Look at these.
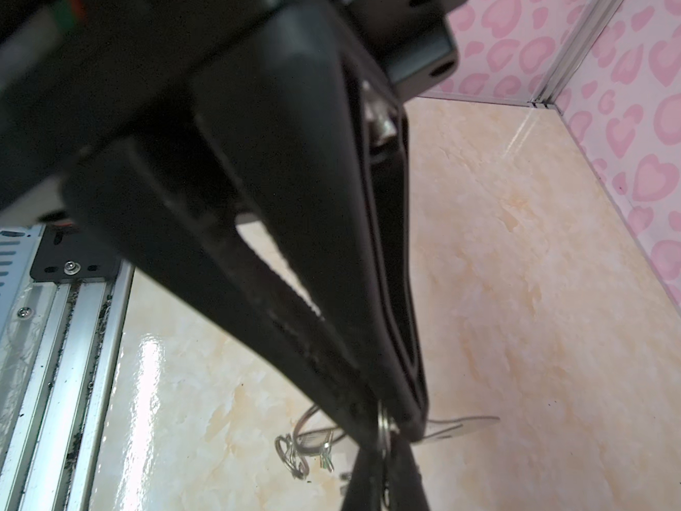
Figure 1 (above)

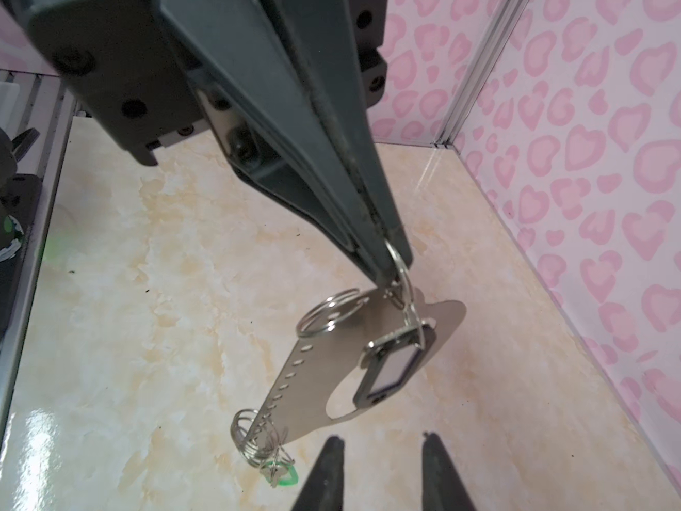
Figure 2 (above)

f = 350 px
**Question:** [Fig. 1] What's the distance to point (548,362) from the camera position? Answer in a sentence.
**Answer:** The distance from the camera to point (548,362) is 39 centimeters.

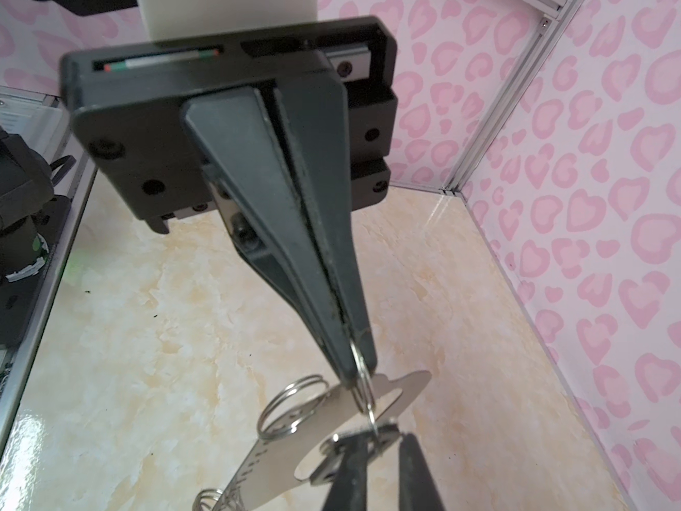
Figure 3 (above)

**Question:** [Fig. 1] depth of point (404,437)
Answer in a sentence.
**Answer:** The distance from the camera to point (404,437) is 9 centimeters.

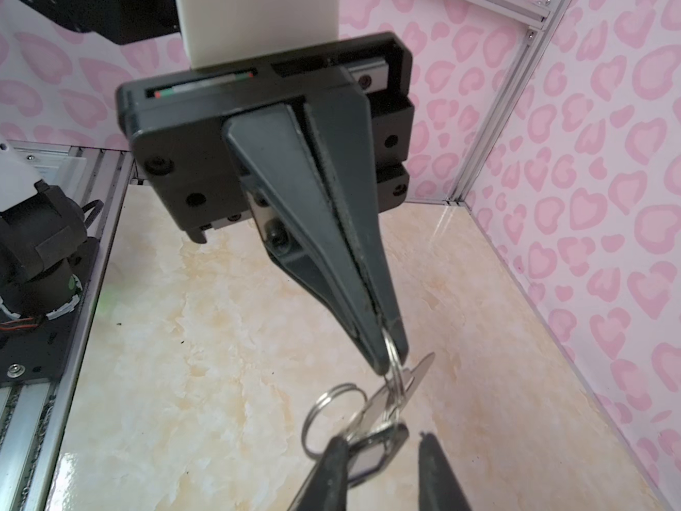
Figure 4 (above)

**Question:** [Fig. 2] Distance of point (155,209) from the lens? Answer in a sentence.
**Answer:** From the lens, point (155,209) is about 50 centimeters away.

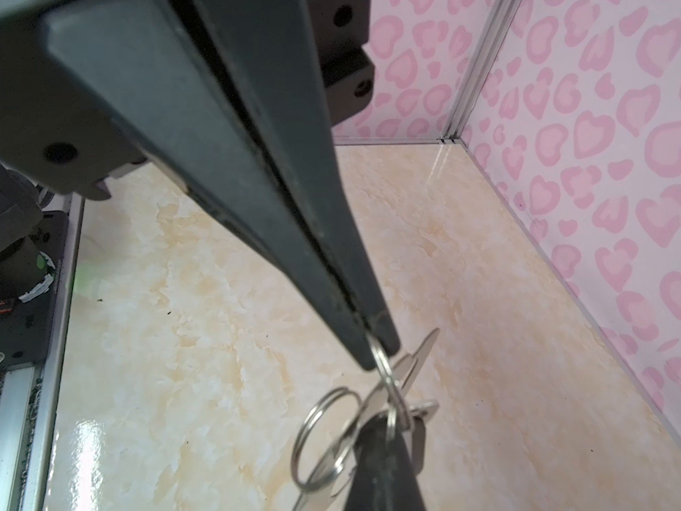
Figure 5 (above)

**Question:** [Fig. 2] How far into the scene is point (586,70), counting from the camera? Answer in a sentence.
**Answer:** The camera sees point (586,70) at a depth of 53 centimeters.

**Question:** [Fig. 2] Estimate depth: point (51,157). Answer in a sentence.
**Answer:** Point (51,157) appears at a camera distance of 51 centimeters.

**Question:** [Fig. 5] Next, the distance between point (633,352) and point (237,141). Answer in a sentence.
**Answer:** The distance of point (633,352) from point (237,141) is about 67 centimeters.

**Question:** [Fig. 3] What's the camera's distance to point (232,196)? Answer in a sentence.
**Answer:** The estimated depth of point (232,196) from the camera is 10 centimeters.

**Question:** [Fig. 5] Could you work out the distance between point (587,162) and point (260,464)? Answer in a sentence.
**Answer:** Point (260,464) lies at a distance from point (587,162) of about 63 centimeters.

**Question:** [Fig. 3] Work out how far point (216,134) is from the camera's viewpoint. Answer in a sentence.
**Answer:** The distance between the lens and point (216,134) is 10 centimeters.

